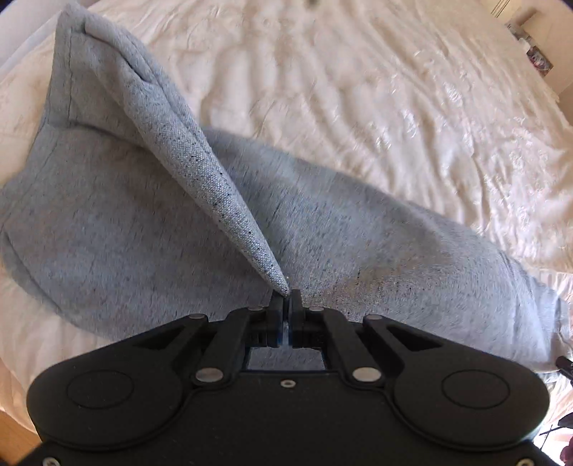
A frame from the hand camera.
> Let me know the depth of the spot at pixel x=179, y=273. Give it in m.
0.177 m
> Guess how far the spot at pixel x=124, y=208 is from the lens. Give it in m.
0.179 m
> Give me the range from the camera to the spot at pixel x=223, y=84. Give it in m.
0.267 m
